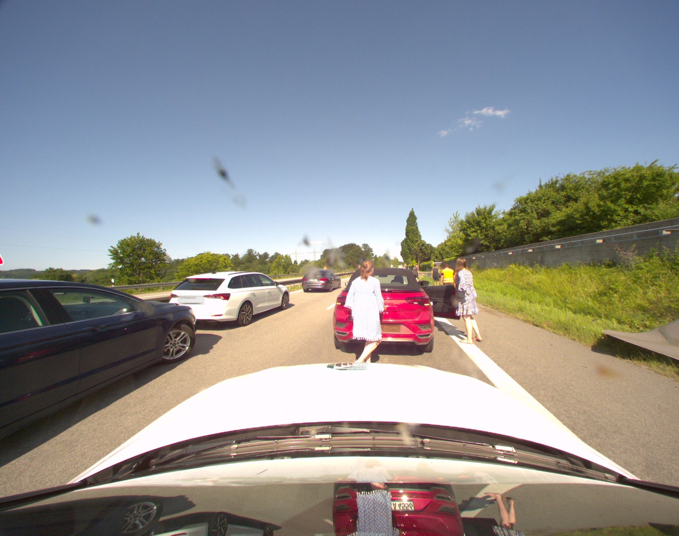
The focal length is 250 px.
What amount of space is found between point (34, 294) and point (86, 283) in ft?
1.76

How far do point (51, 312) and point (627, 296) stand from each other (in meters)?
12.3

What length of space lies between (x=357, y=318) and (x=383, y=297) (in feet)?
2.38

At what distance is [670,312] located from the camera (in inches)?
251

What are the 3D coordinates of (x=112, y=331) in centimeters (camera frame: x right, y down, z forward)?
(-274, 77, 301)

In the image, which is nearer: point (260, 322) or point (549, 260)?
point (260, 322)

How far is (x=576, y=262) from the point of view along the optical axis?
1198 cm

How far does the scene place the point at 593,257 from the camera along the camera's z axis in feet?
36.2

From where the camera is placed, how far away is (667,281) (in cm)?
715

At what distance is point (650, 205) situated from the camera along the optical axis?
10.5m

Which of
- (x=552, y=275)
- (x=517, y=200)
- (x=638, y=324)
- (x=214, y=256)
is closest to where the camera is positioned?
(x=638, y=324)

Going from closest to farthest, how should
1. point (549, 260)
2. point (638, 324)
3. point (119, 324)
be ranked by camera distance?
point (119, 324) < point (638, 324) < point (549, 260)

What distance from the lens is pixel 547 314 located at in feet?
22.7

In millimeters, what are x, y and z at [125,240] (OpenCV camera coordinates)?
(-27041, -3132, 31456)

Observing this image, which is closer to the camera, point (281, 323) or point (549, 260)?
point (281, 323)

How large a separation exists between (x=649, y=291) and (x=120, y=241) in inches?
1700

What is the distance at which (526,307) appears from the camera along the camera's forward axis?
325 inches

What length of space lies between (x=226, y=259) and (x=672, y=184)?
157 ft

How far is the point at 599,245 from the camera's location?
10.7 metres

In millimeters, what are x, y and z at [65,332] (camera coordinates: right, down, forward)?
(-2806, 654, 2557)

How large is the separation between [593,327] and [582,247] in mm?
8580

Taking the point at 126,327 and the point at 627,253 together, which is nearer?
the point at 126,327

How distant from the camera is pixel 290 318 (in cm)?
762
